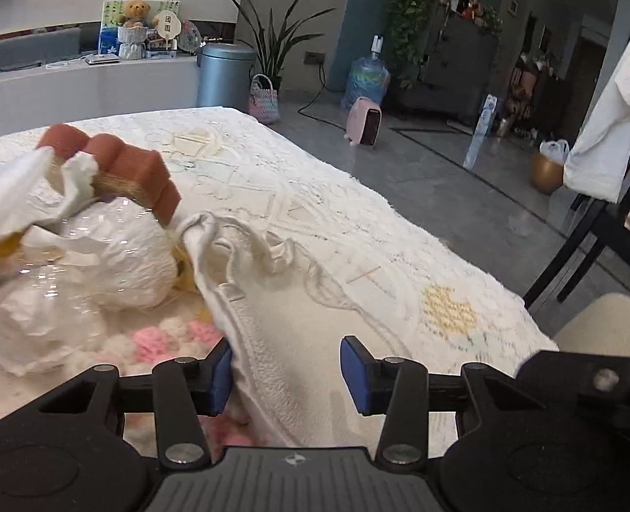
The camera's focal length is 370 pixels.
In this image, the depth of the spot at column 563, row 101 is roughly 4.4m.
In this image, the depth of the spot at column 370, row 67 is roughly 2.2m.
From the camera's viewpoint, the farther of the spot at column 572, row 113 and the spot at column 571, row 225 is the spot at column 572, row 113.
The estimated depth of the spot at column 440, row 26 from the camera is 2.2m.
